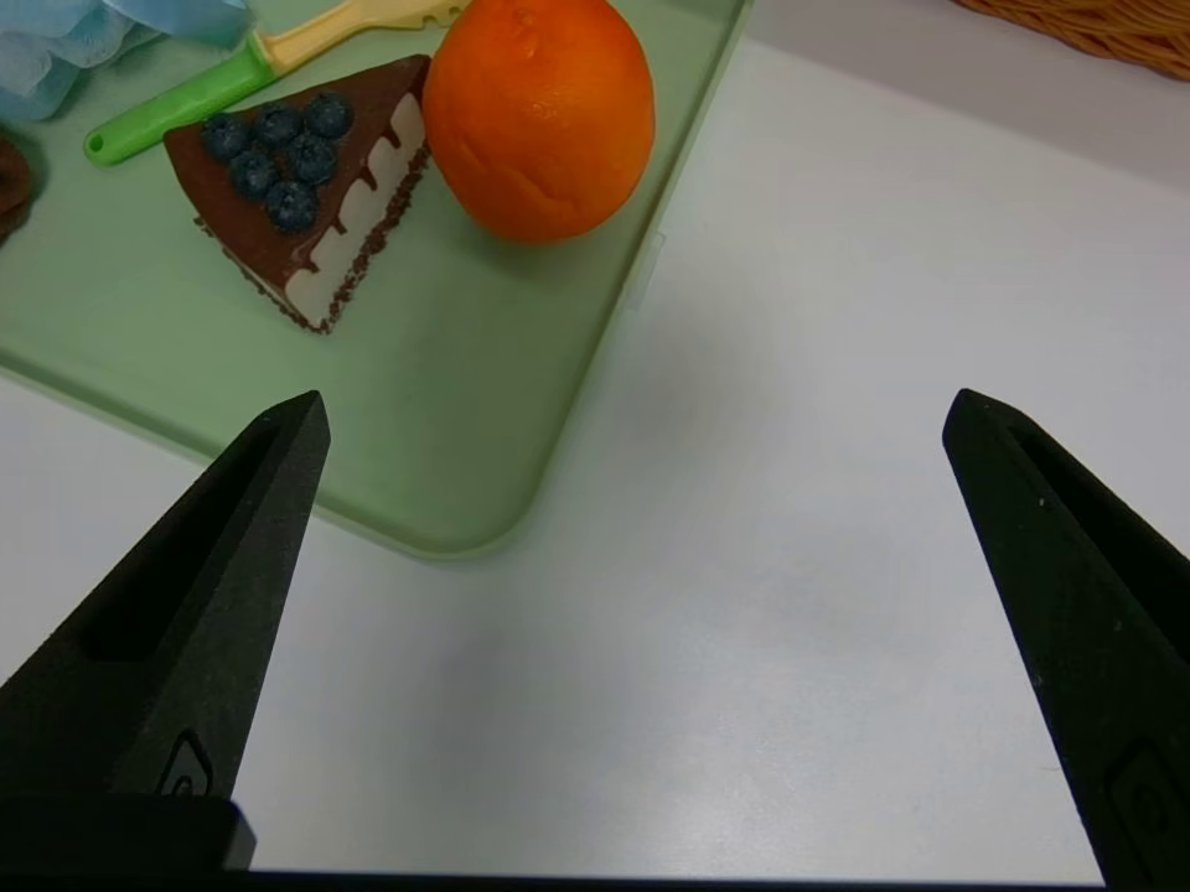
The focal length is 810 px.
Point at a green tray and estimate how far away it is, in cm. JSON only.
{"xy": [108, 311], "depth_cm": 29.8}
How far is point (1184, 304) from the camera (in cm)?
28.4
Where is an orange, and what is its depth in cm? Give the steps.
Pixel: (538, 82)
Edge pixels: (425, 120), (655, 120)
Size in pixels = 655 - 425 = 230 px
Physical size: about 7.0 cm
Distance = focal length * physical size / size in pixels = 810 * 7.0 / 230 = 24.7 cm
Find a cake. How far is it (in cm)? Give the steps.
Pixel: (295, 169)
Edge pixels: (295, 95), (354, 291)
Size in pixels = sqrt((354 - 295)^2 + (291 - 95)^2) = 205 px
Physical size: about 6.6 cm
Distance = focal length * physical size / size in pixels = 810 * 6.6 / 205 = 26.1 cm
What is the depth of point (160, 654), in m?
0.07
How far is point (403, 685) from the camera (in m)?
0.28
